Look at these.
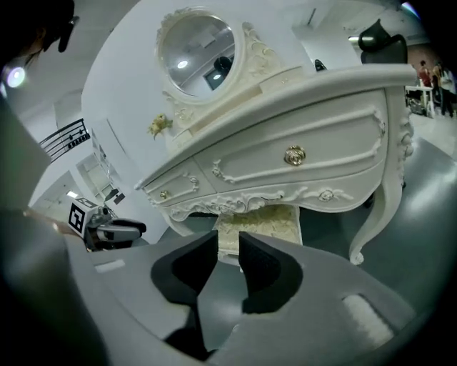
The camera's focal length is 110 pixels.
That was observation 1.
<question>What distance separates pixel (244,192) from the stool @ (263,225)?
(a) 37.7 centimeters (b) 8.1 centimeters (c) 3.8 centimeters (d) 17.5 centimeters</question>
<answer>d</answer>
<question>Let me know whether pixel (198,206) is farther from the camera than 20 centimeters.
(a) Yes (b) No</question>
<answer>a</answer>
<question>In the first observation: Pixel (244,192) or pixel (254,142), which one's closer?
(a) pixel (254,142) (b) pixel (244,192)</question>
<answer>a</answer>
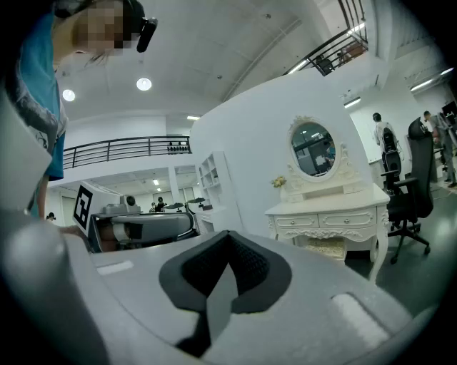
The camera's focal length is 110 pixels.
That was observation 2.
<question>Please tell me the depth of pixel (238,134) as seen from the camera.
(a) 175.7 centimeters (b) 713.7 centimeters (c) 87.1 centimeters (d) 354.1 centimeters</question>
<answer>a</answer>
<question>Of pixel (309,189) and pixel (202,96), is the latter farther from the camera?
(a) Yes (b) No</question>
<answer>a</answer>
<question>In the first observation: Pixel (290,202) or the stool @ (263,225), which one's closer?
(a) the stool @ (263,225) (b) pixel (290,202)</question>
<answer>b</answer>
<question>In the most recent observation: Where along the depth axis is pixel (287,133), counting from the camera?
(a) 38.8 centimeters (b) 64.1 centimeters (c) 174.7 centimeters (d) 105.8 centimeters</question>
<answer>d</answer>
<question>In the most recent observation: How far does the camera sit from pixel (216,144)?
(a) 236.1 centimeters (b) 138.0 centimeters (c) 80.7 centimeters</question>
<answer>a</answer>
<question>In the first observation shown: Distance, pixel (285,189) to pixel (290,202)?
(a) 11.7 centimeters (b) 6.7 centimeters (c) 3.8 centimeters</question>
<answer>c</answer>
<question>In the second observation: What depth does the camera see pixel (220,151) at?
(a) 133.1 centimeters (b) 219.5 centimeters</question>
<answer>b</answer>
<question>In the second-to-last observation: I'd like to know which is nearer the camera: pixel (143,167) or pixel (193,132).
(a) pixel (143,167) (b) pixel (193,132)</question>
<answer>b</answer>
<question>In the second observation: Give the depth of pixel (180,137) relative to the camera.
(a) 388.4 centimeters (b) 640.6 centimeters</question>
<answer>a</answer>
